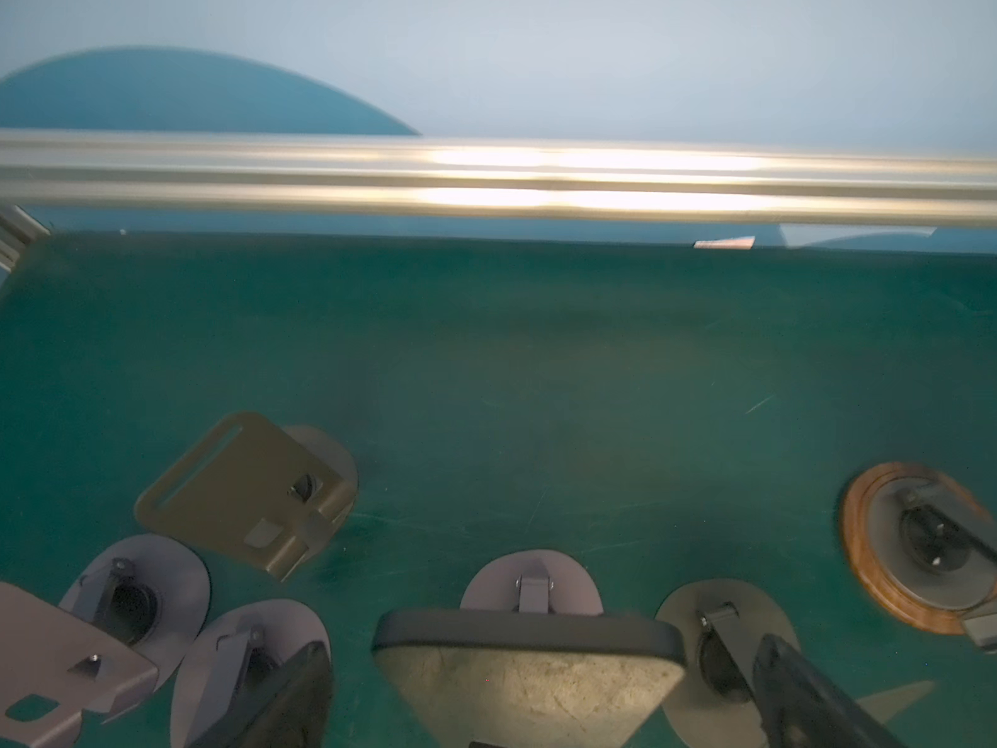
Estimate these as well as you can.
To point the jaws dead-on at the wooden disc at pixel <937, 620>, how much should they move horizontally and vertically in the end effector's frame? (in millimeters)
right by 224mm, down by 112mm
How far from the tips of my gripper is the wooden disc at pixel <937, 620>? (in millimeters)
269mm
